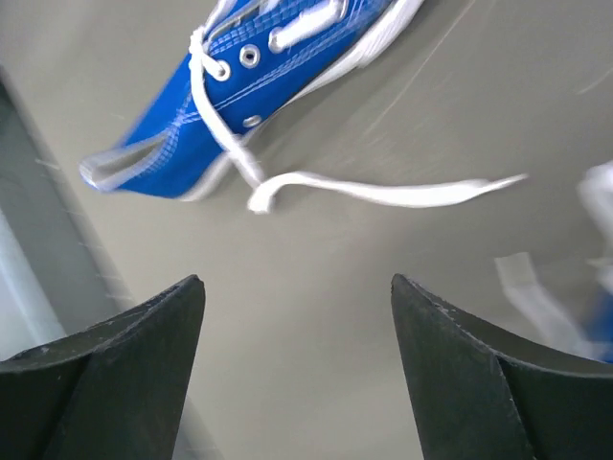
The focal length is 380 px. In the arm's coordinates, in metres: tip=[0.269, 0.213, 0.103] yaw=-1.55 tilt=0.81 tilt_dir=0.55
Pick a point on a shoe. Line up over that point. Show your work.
Shoe: at (261, 55)
Going straight down, the gripper lands at: (372, 238)
Gap right in the picture ~ -0.041 m
Gap up in the picture ~ 0.098 m
Picture right, in the arm's axes = (cos(yaw), sin(yaw)) = (cos(-1.55), sin(-1.55)) = (0.021, -1.000)
Picture up, in the arm's axes = (-sin(yaw), cos(yaw)) = (1.000, 0.021)
Move = gap right * picture right + gap up * picture up = -0.041 * (0.021, -1.000) + 0.098 * (1.000, 0.021) = (0.097, 0.043) m
Goal = tip + move = (0.269, 0.213) + (0.097, 0.043) = (0.366, 0.256) m
Distance to move = sqrt(0.097**2 + 0.043**2) = 0.106 m
Lined up before the move (within 0.02 m)? 0.106 >= 0.02, so no
